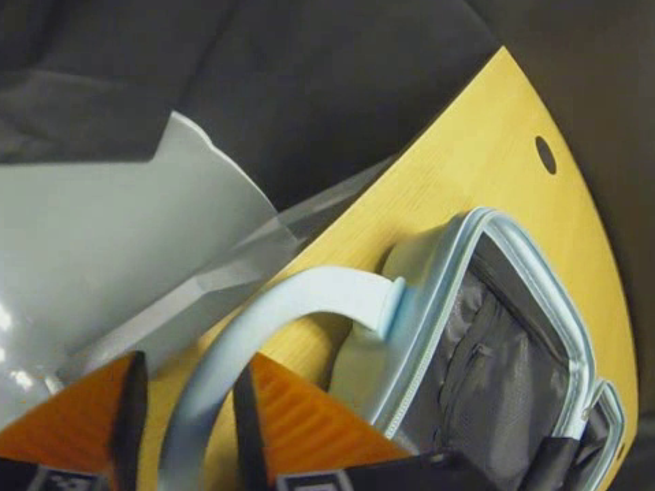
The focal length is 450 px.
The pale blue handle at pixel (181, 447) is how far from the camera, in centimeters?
About 11.6 centimeters.
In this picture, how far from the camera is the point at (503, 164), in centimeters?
Around 40.7 centimeters.
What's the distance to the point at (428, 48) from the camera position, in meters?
I'd estimate 0.625 meters.
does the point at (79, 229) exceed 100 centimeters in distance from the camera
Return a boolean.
False
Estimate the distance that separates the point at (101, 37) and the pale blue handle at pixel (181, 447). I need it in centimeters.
Roughly 67.1 centimeters in a straight line.
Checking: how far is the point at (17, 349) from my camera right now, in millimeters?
676 millimeters.
